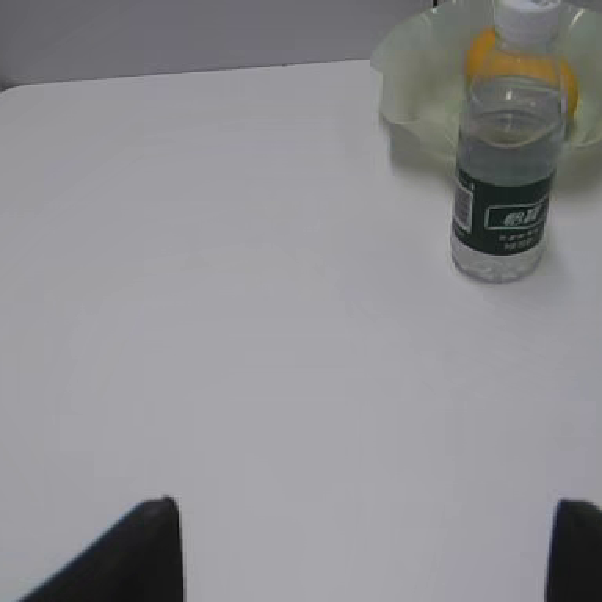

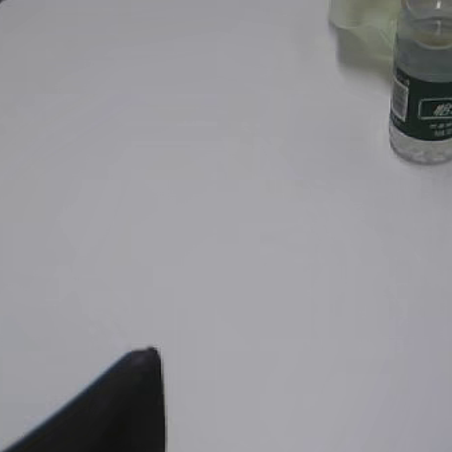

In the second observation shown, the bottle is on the right.
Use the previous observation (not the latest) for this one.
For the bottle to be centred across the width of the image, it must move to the left.
